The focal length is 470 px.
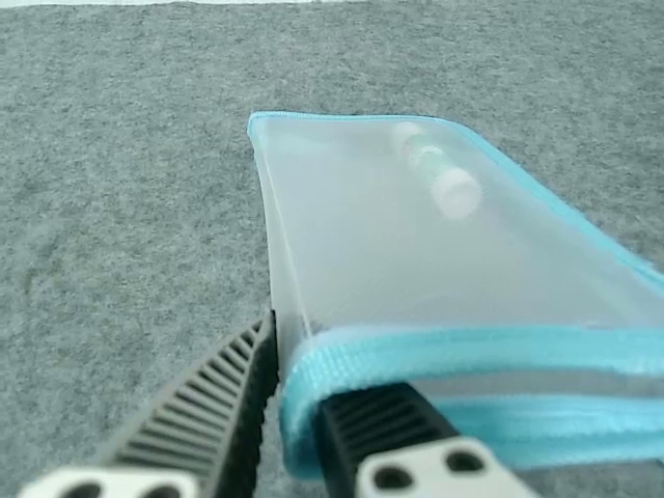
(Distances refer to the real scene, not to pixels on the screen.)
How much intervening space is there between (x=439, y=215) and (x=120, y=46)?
9.12 inches

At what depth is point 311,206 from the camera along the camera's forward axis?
21.8 centimetres

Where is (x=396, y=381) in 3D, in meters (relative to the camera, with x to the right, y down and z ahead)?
(0.014, 0.028, 0.100)

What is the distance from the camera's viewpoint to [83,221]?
9.11 inches

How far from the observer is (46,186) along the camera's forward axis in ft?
0.796

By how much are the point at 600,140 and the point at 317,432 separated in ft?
0.774

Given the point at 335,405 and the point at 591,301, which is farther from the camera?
the point at 591,301

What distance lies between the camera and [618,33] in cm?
30.2

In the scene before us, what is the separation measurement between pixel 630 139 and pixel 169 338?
257 mm

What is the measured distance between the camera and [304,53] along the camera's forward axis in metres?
0.295

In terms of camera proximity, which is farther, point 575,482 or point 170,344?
point 170,344

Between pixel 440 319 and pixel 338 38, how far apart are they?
0.672ft

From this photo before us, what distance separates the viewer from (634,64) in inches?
11.26

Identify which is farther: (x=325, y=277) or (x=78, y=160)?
(x=78, y=160)

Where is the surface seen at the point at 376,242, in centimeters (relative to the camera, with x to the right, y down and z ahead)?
(2.0, -0.4, 21.1)

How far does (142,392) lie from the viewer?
18.8 cm

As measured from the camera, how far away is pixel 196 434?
0.083m

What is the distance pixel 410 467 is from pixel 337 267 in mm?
134

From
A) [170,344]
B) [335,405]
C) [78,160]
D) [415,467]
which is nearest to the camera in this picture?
[415,467]

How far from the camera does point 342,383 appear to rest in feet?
0.318

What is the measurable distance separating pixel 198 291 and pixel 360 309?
0.075 meters

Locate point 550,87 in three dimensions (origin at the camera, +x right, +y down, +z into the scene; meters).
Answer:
(0.129, -0.096, 0.277)

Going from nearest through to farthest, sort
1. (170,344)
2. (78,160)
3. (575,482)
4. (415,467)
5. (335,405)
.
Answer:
(415,467) < (335,405) < (575,482) < (170,344) < (78,160)
